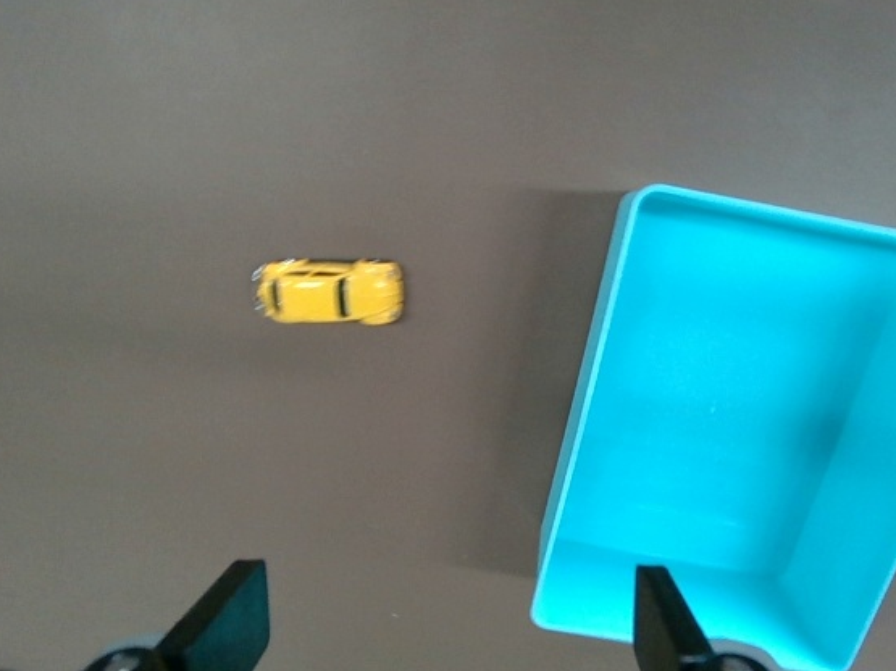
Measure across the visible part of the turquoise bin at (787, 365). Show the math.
True size ~ 32.3 cm
Edge pixels: (734, 641), (817, 215)
Size in the image = sqrt((817 - 734)**2 + (641 - 215)**2) = 434 px
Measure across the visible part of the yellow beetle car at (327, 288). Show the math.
True size ~ 4.6 cm
Edge pixels: (327, 322), (328, 261)
Size in the image = sqrt((328 - 327)**2 + (322 - 261)**2) = 61 px
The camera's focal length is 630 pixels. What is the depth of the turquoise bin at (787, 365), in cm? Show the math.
Depth = focal length * true size / size in the image = 630 * 32.3 / 434 = 46.9 cm
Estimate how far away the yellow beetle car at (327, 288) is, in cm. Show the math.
Depth = focal length * true size / size in the image = 630 * 4.6 / 61 = 47.5 cm
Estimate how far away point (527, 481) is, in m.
0.532
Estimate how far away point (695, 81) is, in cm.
43.3
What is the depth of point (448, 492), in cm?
53.8
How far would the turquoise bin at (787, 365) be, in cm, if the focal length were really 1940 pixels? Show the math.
Depth = focal length * true size / size in the image = 1940 * 32.3 / 434 = 144.4 cm
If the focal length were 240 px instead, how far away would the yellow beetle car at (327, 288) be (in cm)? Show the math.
Depth = focal length * true size / size in the image = 240 * 4.6 / 61 = 18.1 cm
